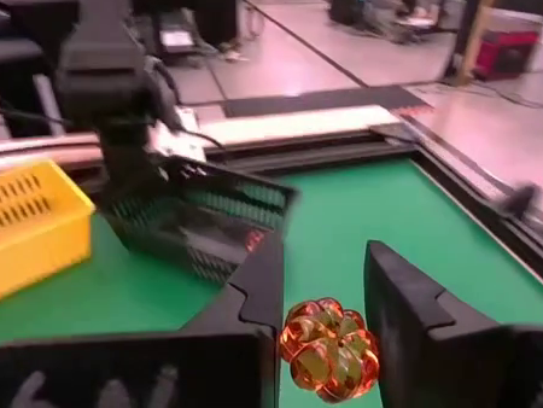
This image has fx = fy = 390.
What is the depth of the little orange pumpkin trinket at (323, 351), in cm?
9.0
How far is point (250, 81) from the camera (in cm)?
321.9
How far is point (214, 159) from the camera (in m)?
0.508
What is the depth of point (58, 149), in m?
0.511
